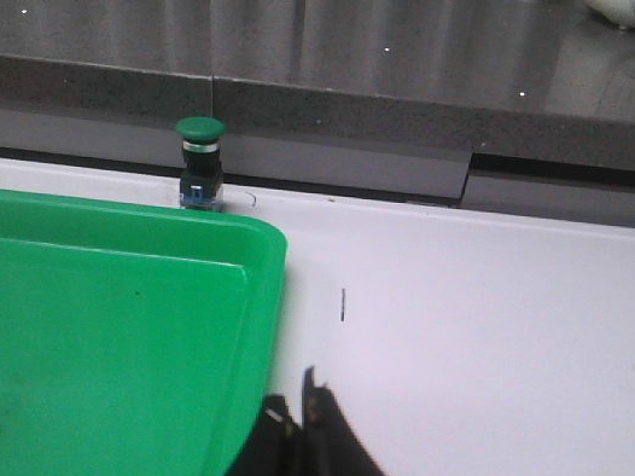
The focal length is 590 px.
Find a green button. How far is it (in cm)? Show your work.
Location: (197, 129)
Edge pixels: (176, 129), (225, 129)
Size in pixels = 225 - 176 = 49 px
Real size ≈ 3.6 cm
Distance from the camera = focal length * real size / size in pixels = 590 * 3.6 / 49 = 43.3 cm
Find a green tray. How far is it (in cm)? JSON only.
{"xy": [89, 338], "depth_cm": 34.9}
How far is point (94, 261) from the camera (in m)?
0.418
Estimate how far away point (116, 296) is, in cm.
38.6
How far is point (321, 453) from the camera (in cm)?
8.8
